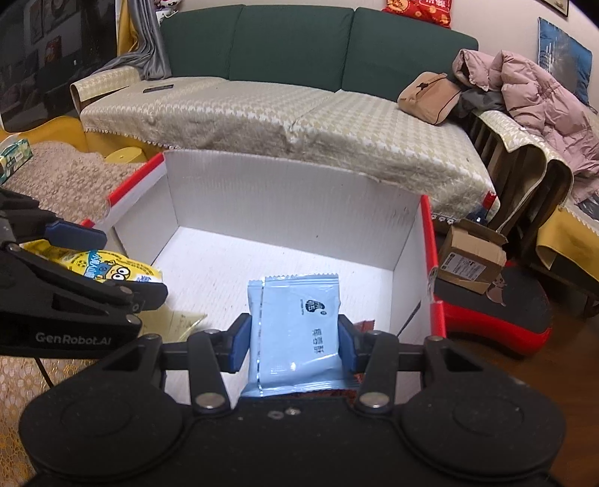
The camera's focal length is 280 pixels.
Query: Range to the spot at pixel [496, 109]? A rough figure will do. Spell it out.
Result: Thirty inches.
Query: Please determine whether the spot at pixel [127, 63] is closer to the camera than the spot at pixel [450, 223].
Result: No.
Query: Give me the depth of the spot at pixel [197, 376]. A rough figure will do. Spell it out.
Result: Three inches.
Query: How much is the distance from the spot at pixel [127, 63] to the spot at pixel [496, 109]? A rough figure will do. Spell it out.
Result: Eighty inches.
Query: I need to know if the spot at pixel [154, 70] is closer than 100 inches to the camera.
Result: Yes.
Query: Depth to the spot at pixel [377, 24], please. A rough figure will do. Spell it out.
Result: Thirty-eight inches.
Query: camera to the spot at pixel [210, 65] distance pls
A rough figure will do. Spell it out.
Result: Fifty-two inches.
